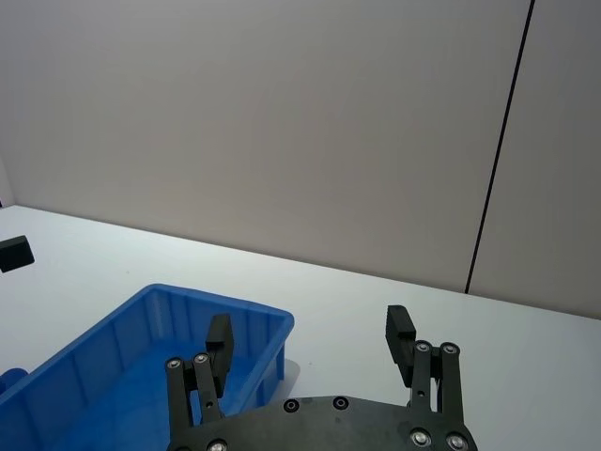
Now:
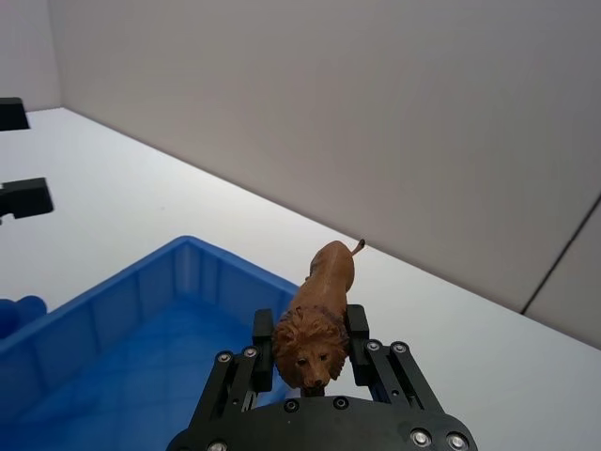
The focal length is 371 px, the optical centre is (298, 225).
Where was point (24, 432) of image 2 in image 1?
out of view
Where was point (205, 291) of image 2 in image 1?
[179, 332]
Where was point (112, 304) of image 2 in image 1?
[93, 355]
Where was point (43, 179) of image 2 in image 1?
[24, 236]
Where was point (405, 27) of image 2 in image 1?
[307, 79]
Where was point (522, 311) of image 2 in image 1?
[465, 291]
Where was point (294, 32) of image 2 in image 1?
[218, 98]
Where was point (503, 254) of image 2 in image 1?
[435, 245]
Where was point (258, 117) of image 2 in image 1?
[202, 175]
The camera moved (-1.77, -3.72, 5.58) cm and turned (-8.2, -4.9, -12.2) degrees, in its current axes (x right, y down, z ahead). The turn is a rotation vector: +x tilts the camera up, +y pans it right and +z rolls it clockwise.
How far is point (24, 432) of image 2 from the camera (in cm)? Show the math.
In image 1: out of view, so can't triangulate
Depth ≈ 26.6 cm
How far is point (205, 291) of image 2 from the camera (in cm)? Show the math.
In image 1: (179, 332)
Lens distortion: small
Corrected for the turn = (179, 332) rotated by (8.2, 4.9, 12.2) degrees = (202, 252)
Parallax in y = 252 - 291 = -39 px
Pixels from centre = 252 - 225 = 27 px
Depth = (focal length * move down - pixels from centre * move ahead) / parallax = (371 * (-3.72) - 27 * 5.58) / (-39) = (-1380.12 - 150.66) / (-39) = -1530.78 / (-39) = 39.3 cm
